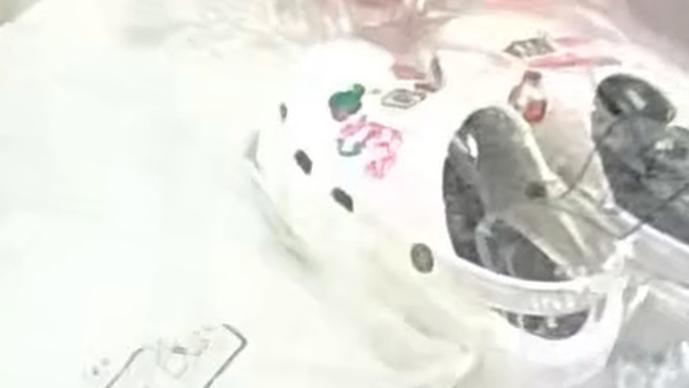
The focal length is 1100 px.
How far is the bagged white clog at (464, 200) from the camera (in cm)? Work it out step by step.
Opposite edges: (258, 179), (607, 182)
True size ≈ 18.4 cm
Size in pixels = √((607 - 258)² + (182 - 179)²) = 349 px
Distance = focal length × true size / size in pixels = 1100 × 18.4 / 349 = 58.0 cm
